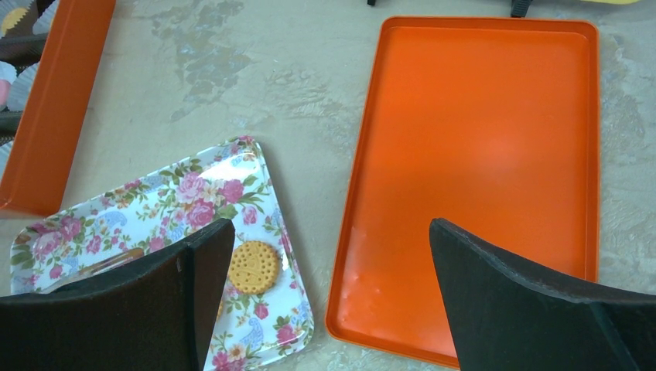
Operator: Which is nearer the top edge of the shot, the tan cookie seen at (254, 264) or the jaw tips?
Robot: The jaw tips.
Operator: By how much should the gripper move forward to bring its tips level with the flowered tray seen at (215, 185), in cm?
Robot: 13.8 centimeters.
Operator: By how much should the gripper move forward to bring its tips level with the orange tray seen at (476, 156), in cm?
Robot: 13.4 centimeters.
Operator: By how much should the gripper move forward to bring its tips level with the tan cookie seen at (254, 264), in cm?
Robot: 5.6 centimeters.
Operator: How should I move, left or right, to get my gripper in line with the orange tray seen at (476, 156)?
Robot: Right.
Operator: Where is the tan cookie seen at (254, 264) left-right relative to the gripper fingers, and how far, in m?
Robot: 0.071 meters left.
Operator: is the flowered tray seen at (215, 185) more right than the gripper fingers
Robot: No.
